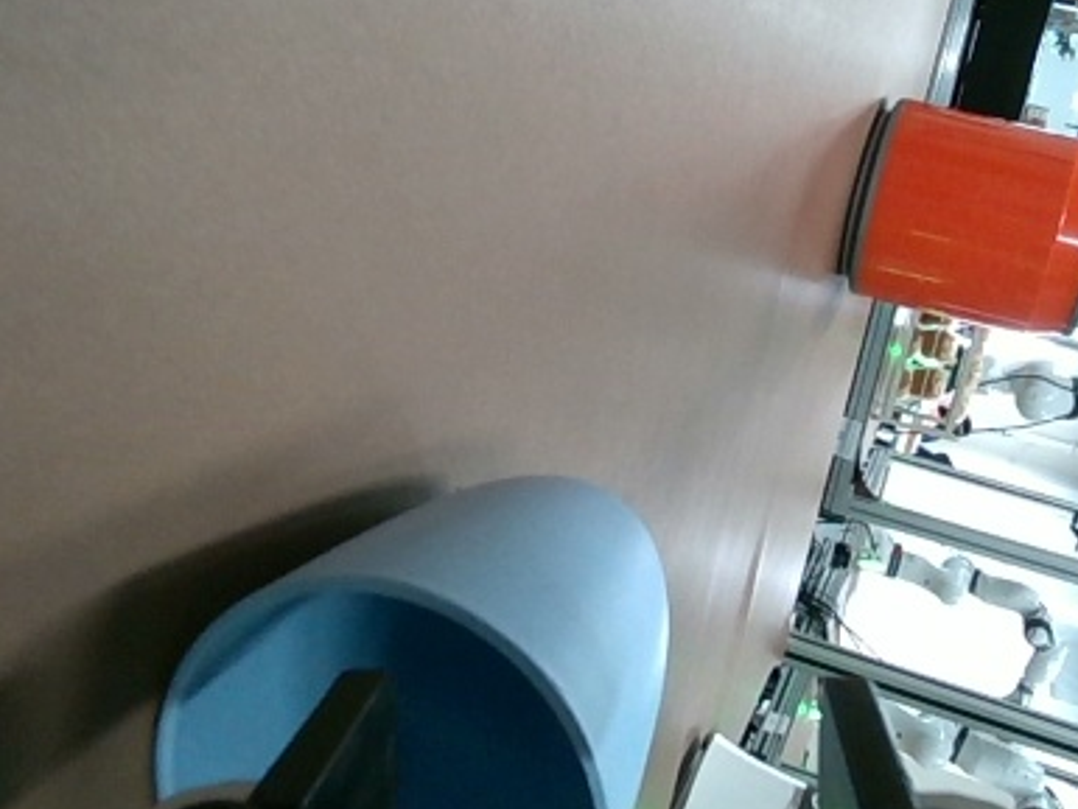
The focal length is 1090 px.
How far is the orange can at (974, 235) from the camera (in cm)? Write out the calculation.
Actual span ≈ 16.9 cm
Endpoints: (955, 314), (1002, 121)
Span in the image = √((1002 - 955)² + (314 - 121)²) = 199 px
Distance from the camera = focal length · actual span / span in the image = 1090 · 16.9 / 199 = 92.6 cm
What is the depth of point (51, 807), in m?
0.160
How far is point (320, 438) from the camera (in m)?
0.206
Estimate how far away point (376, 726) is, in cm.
14.7
